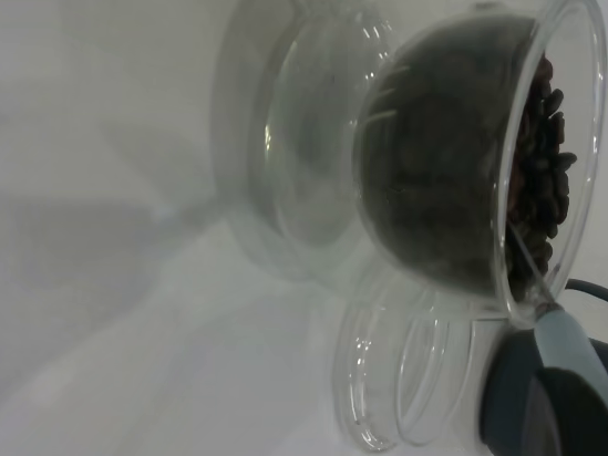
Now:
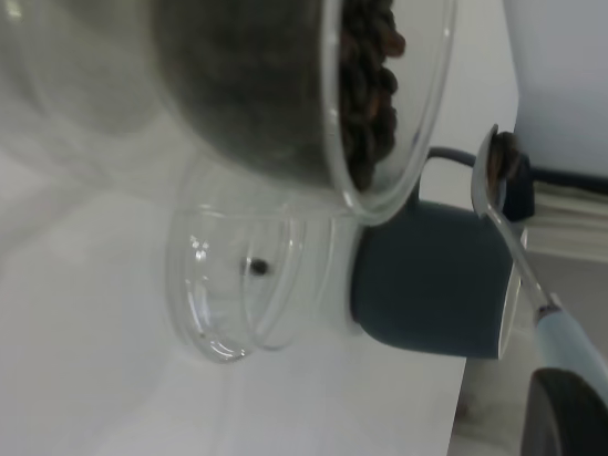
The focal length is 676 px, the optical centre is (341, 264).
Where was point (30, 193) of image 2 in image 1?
[256, 286]
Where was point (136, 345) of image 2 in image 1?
[307, 423]
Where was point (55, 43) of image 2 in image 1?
[288, 177]
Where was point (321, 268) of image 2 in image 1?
[458, 380]
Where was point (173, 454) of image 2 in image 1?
out of view
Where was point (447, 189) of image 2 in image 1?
[580, 321]
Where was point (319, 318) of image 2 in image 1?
[452, 428]
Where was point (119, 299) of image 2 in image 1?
[300, 380]
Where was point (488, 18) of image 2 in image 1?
out of view
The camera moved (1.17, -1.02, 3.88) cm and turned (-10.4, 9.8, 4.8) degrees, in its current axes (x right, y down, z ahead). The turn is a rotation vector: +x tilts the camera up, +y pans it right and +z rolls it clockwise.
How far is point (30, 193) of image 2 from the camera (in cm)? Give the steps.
Same point in image 1: (256, 286)
Lens distortion: small
With the camera's turn undone = (256, 286) rotated by (10.4, -9.8, -4.8) degrees = (130, 173)
Shift in x = 130 - 30 = 100 px
Pixels from centre = 130 - 341 = -211 px
Depth = (focal length * move right - pixels from centre * move ahead) / shift = (676 * 1.17 - (-211) * 3.88) / 100 = (790.92 - (-818.68)) / 100 = 1609.6 / 100 = 16.1 cm
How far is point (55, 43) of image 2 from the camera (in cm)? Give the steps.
Same point in image 1: (288, 177)
Lens distortion: small
With the camera's turn undone = (288, 177) rotated by (10.4, -9.8, -4.8) degrees = (151, 53)
Shift in x = 151 - 55 = 96 px
Pixels from centre = 151 - 341 = -190 px
Depth = (focal length * move right - pixels from centre * move ahead) / shift = (676 * 1.17 - (-190) * 3.88) / 96 = (790.92 - (-737.2)) / 96 = 1528.12 / 96 = 15.9 cm
